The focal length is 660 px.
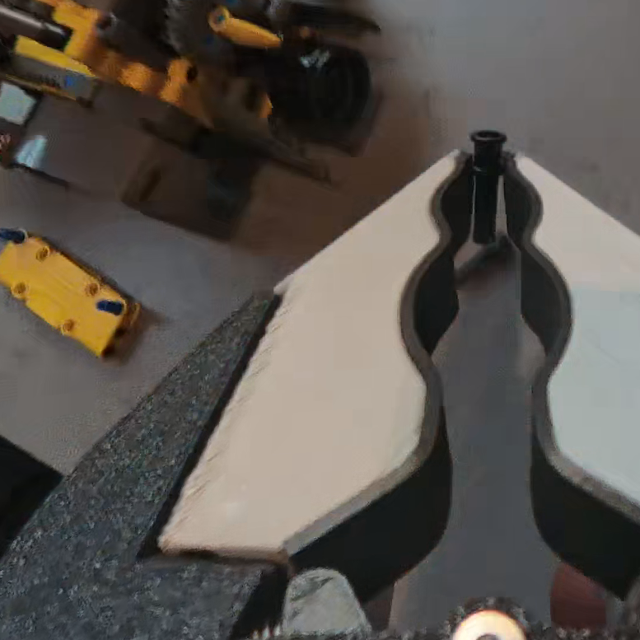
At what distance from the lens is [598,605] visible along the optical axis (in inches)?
7.45

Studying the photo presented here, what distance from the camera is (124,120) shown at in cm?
23.5

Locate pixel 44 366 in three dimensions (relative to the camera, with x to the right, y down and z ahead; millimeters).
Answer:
(-101, 14, 308)

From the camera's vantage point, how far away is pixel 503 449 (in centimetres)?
20.9

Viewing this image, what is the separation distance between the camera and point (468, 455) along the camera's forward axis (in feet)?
0.71

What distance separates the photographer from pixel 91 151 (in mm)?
231

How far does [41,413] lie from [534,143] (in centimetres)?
21.8

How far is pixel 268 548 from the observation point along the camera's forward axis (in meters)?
0.07

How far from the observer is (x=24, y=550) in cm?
7.5

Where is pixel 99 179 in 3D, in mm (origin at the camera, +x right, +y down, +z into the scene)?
(-64, -46, 230)

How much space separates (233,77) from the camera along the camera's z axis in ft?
0.74

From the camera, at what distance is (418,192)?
4.68 inches

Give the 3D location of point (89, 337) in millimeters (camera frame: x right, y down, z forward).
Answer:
(-81, 3, 289)
